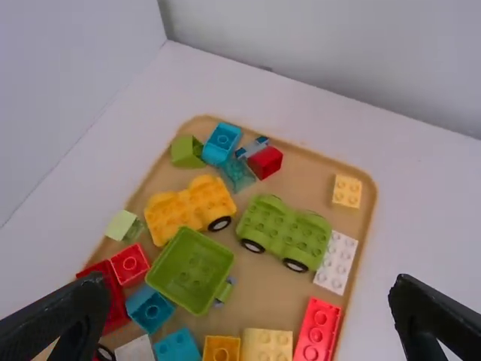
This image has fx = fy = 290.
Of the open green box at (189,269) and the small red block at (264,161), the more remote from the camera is the small red block.
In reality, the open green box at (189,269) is 7.9 cm wide.
